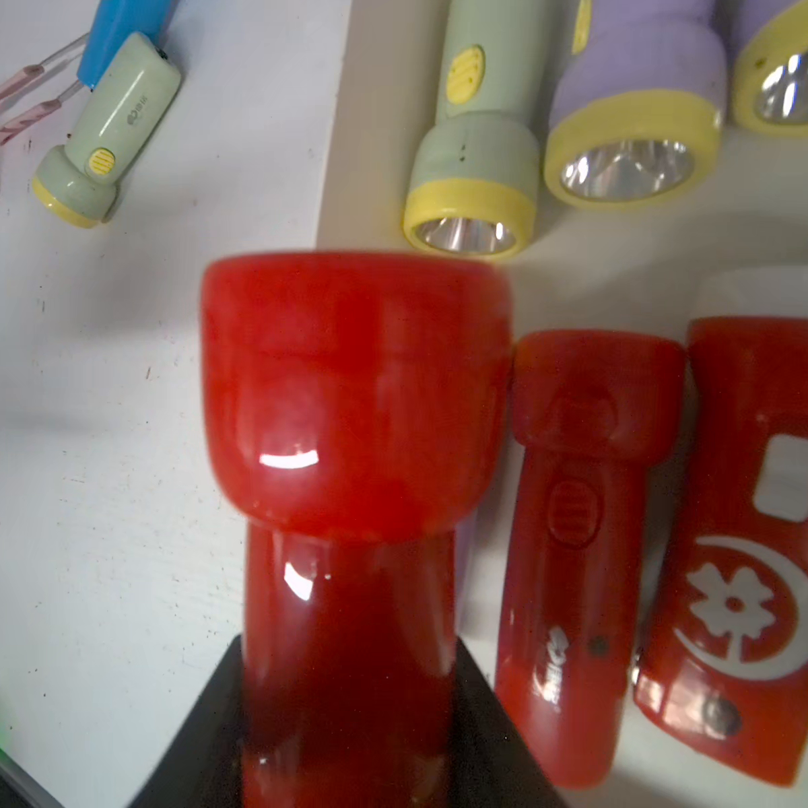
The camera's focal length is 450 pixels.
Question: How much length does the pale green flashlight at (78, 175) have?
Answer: 0.119 m.

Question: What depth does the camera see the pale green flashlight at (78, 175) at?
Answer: 0.299 m.

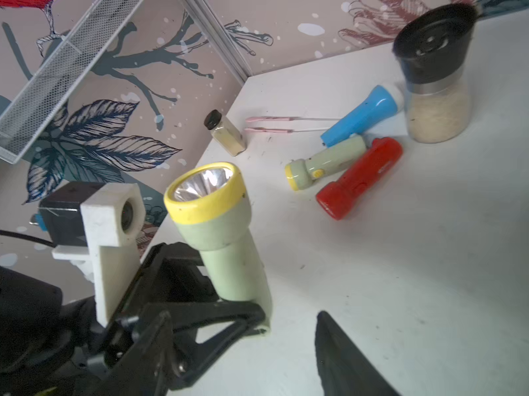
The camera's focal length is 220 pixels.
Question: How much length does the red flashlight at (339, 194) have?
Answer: 0.124 m.

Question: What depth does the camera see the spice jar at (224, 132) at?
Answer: 0.494 m.

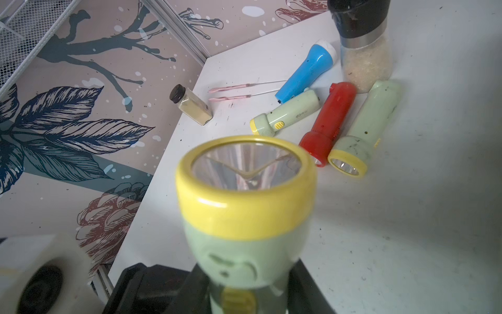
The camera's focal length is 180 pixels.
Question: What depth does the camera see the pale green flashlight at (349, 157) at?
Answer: 0.206 m.

